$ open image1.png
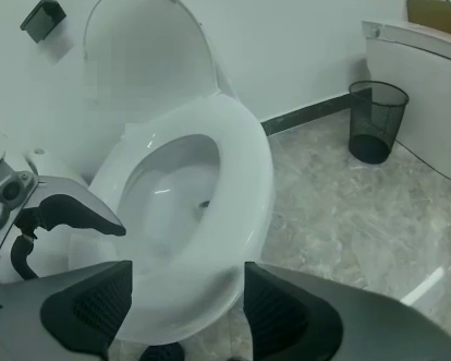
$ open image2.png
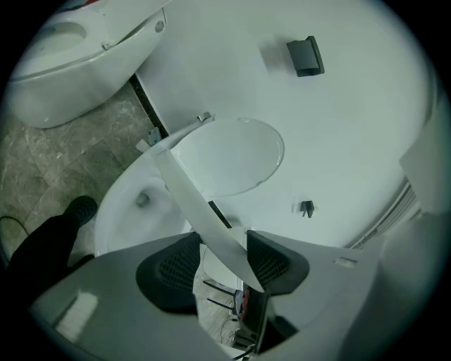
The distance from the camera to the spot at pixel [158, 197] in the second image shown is 507 millimeters.
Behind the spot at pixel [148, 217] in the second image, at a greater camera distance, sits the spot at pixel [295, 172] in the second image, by 252 millimeters.
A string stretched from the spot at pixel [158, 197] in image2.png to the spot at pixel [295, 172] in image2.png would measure 907 millimeters.
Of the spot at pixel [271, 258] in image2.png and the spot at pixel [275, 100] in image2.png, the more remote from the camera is the spot at pixel [275, 100] in image2.png.
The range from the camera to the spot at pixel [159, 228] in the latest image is 407 millimeters.
